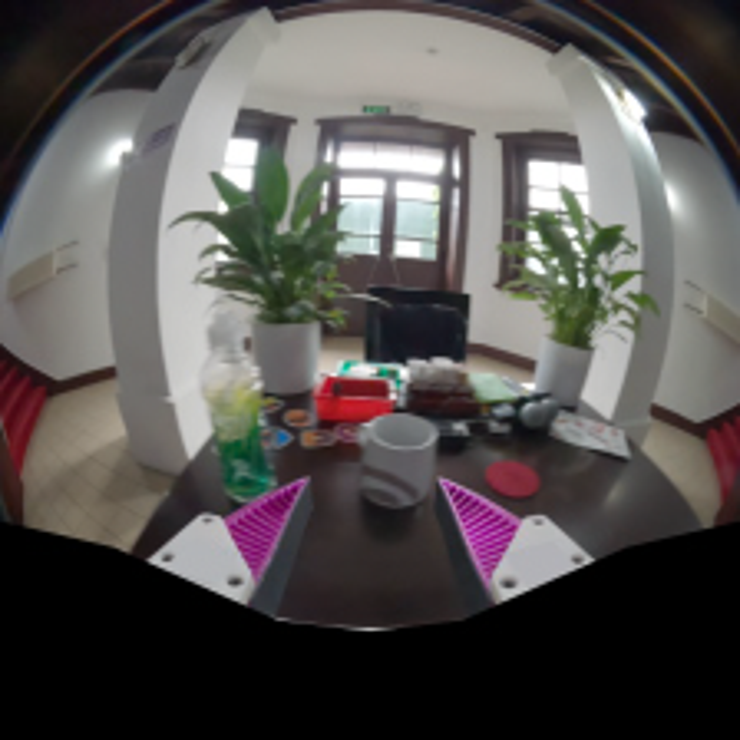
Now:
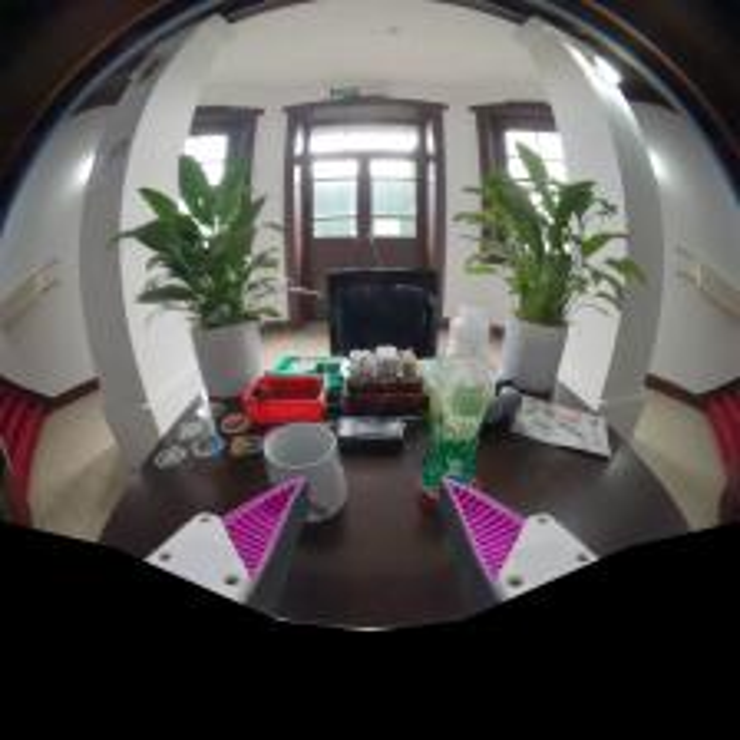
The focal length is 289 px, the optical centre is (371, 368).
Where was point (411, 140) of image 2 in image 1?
[437, 163]
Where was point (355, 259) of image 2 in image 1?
[374, 277]
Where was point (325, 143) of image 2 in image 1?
[354, 160]
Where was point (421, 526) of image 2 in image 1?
hidden
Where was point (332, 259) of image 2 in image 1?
[352, 275]
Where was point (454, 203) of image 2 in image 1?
[476, 229]
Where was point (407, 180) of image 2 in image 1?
[431, 203]
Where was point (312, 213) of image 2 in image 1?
[336, 228]
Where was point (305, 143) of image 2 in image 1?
[335, 158]
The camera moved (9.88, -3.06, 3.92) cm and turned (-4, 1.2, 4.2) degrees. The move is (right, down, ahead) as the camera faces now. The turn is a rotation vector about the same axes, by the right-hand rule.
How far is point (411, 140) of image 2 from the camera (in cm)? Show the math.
Same point in image 1: (437, 163)
Lens distortion: too large to triangulate
Depth ≈ 283.0 cm
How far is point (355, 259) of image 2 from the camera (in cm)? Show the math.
Same point in image 1: (374, 277)
Lens distortion: small
Without the rotation = (374, 277) rotated by (4, -1.2, -4.2) degrees = (360, 255)
Parallax in x = 360 - 355 = 5 px, too small to triangulate
Depth ≈ 349.3 cm
